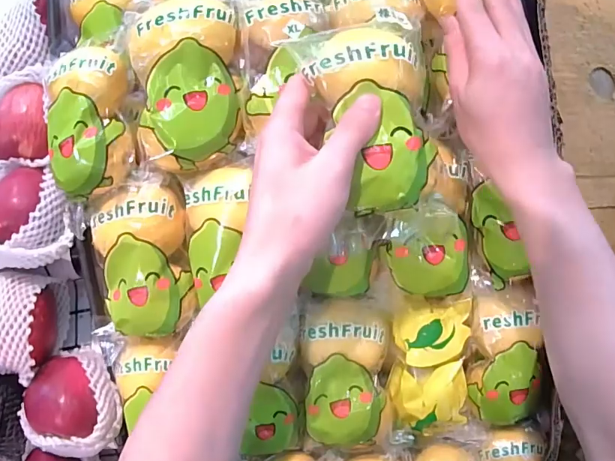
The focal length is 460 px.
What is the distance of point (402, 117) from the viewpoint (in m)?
0.265

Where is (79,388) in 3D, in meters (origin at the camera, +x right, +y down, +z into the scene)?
(-0.202, 0.128, 0.351)

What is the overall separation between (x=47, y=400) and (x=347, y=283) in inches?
11.12

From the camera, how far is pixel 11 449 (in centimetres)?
33.5

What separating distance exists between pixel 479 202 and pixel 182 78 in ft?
0.778

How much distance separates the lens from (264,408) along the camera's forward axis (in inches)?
13.59

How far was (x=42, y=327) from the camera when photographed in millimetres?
365

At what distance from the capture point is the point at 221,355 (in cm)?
25.0

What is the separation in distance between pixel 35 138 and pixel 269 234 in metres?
0.259

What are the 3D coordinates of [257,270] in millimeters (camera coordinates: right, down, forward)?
(-27, 22, 252)

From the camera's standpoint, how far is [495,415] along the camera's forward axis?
344 mm

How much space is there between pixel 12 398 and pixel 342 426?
31.5 cm

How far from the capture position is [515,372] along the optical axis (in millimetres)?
337

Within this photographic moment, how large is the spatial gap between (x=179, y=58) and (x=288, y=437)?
313mm

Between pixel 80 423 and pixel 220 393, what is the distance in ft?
0.602

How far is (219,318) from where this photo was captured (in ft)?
0.819

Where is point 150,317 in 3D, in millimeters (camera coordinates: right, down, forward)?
(-122, 64, 338)

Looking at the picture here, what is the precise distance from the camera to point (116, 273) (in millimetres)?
339
